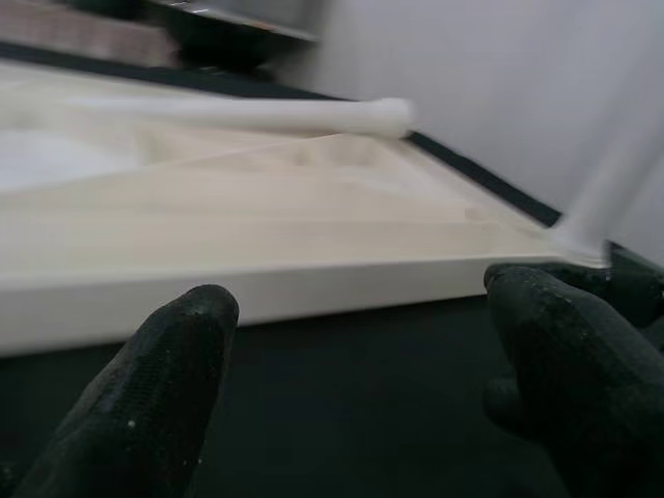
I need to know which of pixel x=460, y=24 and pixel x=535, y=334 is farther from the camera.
Pixel x=460, y=24

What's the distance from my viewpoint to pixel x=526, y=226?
35.8 centimetres

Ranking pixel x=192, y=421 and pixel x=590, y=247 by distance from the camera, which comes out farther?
Pixel x=590, y=247

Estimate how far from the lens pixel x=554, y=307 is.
7.5 centimetres

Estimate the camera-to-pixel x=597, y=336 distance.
6.7 centimetres

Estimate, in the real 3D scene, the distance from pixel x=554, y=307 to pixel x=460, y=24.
84.8 centimetres

